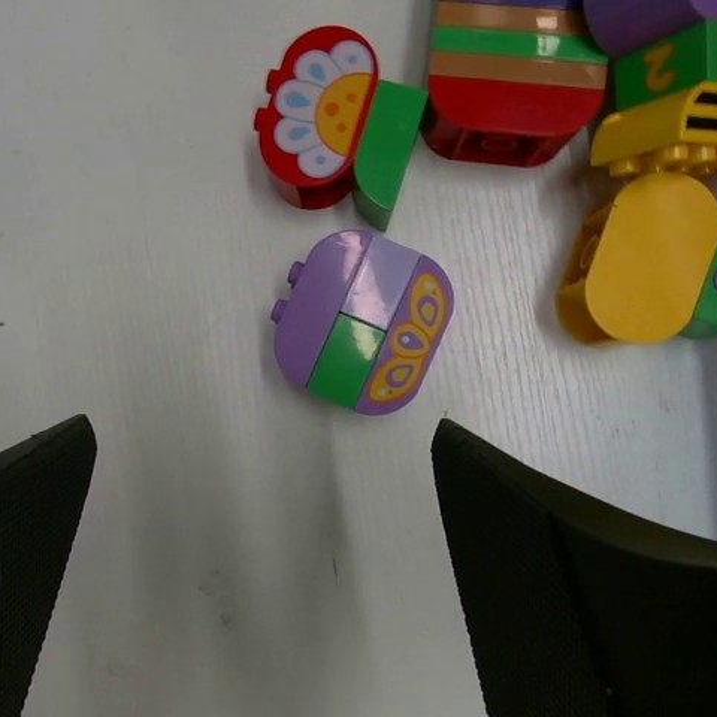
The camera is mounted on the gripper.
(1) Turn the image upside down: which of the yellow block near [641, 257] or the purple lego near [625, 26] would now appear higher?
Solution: the yellow block
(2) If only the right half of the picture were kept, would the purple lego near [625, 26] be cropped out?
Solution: no
